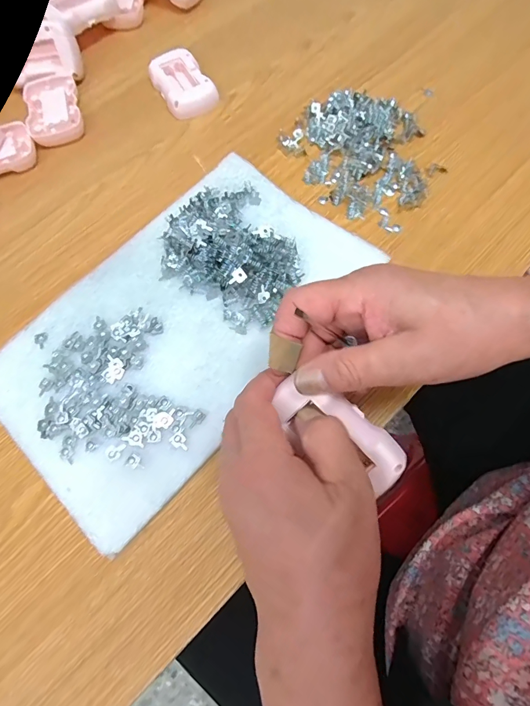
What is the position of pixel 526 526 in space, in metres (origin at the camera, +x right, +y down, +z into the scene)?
(0.183, 0.121, 0.267)

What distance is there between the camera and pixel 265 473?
0.616ft

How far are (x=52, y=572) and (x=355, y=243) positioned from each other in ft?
1.11

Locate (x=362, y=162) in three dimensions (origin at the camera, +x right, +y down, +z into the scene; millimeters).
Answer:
(94, -184, 369)

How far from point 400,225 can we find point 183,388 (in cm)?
24.0

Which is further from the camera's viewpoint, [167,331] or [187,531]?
[167,331]

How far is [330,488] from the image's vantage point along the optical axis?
18.5 centimetres

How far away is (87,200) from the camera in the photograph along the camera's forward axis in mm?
376

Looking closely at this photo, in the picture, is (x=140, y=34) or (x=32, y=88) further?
(x=140, y=34)

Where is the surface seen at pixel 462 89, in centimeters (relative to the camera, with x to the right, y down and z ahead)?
(21.1, -28.1, 40.9)

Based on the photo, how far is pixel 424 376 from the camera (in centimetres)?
19.0

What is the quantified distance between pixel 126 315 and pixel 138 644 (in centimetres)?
23.2

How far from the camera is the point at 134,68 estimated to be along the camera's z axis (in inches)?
17.57

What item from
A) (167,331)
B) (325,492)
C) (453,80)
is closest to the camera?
(325,492)

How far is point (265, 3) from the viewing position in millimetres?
485

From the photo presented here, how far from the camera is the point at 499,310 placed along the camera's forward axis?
0.19 m

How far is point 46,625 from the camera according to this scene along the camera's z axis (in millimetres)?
256

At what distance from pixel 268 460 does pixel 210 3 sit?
57.5 cm

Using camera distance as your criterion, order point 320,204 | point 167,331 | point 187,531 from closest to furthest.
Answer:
1. point 187,531
2. point 167,331
3. point 320,204

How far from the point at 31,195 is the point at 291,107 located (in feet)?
0.94

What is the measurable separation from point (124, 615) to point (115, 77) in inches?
21.08

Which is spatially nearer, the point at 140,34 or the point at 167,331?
the point at 167,331

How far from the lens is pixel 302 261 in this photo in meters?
0.33
